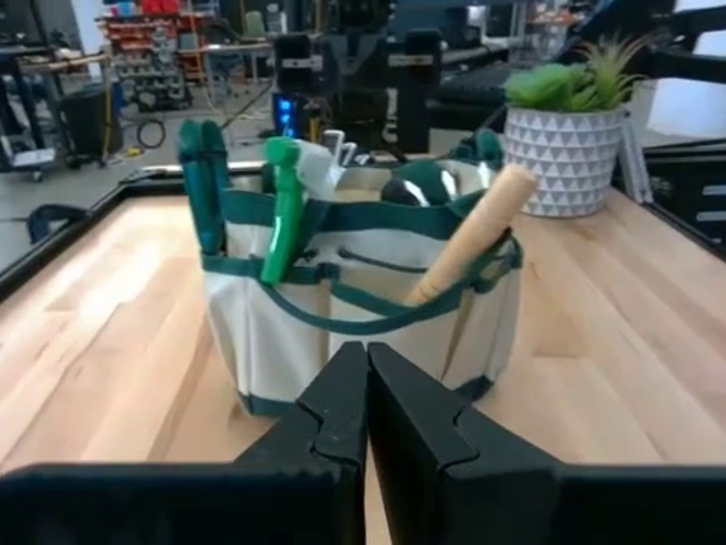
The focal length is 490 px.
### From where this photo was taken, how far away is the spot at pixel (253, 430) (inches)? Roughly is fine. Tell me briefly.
The spot at pixel (253, 430) sits about 11 inches away.

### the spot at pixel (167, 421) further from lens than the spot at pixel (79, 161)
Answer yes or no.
No

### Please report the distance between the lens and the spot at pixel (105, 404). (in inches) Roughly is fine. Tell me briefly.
Approximately 11 inches.

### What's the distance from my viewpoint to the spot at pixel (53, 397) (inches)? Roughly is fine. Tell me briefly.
That's 12 inches.

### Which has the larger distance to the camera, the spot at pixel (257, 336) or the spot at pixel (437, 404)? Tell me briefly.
My answer is the spot at pixel (257, 336).

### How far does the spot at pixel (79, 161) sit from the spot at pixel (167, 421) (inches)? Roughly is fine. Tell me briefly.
About 135 inches.

